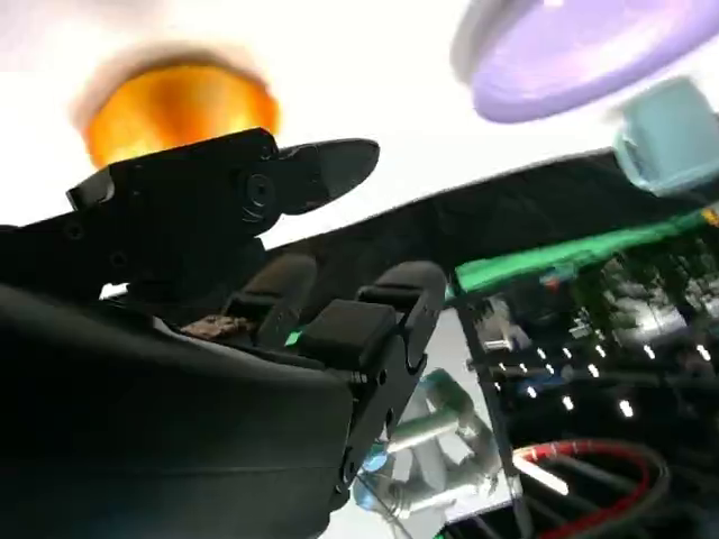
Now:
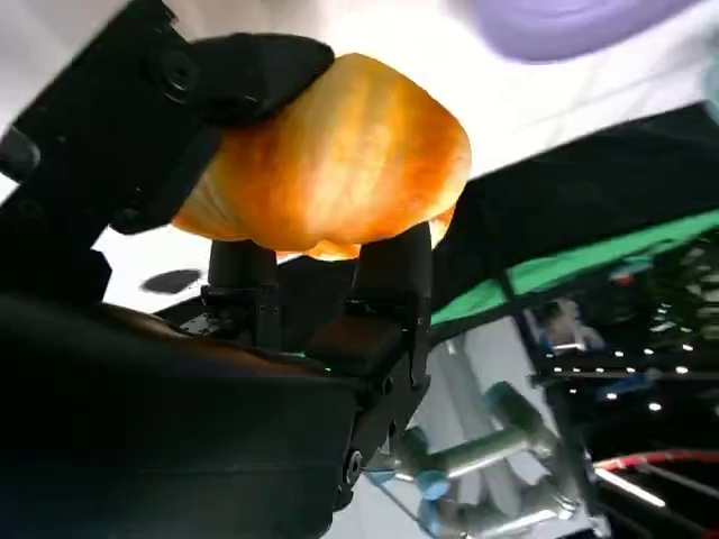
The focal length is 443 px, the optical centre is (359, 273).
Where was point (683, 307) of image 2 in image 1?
[599, 310]
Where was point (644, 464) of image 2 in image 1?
[554, 453]
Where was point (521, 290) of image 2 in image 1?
[466, 286]
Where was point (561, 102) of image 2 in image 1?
[516, 140]
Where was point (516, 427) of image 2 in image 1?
[449, 408]
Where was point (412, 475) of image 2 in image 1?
hidden
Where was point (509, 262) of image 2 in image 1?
[459, 261]
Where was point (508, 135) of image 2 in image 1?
[474, 160]
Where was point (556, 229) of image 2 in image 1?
[499, 236]
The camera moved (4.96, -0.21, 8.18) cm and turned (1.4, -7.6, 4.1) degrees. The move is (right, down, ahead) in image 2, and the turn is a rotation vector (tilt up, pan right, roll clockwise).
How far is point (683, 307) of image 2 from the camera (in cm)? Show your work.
In image 1: (599, 310)
Lens distortion: small
With the camera's turn undone = (599, 310) rotated by (-1.4, 7.6, -4.1) degrees = (685, 304)
Shift in y = 304 - 307 = -3 px, too small to triangulate
Depth by eye: about 351.1 cm
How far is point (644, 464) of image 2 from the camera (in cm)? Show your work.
In image 1: (554, 453)
Lens distortion: small
With the camera's turn undone = (554, 453) rotated by (-1.4, 7.6, -4.1) degrees = (646, 462)
Shift in x = 646 - 644 = 2 px, too small to triangulate
Depth by eye: about 422.0 cm
